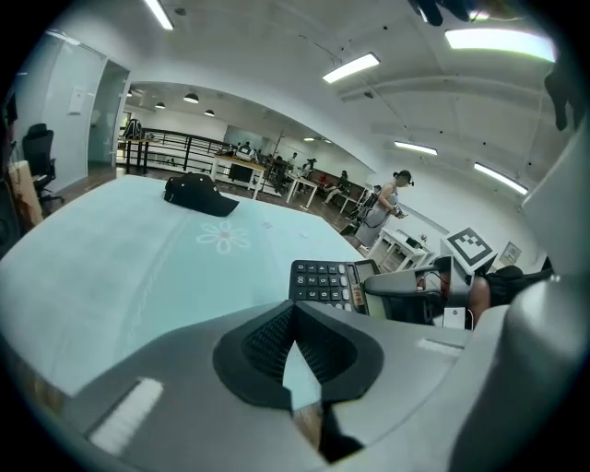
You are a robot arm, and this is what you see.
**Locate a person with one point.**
(393, 198)

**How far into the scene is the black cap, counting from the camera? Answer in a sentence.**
Its depth is about 41 centimetres.

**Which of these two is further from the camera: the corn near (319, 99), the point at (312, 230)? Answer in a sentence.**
I don't see any corn in this image.

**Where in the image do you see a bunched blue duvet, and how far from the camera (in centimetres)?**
I can't answer that: there isn't a bunched blue duvet in the photo.

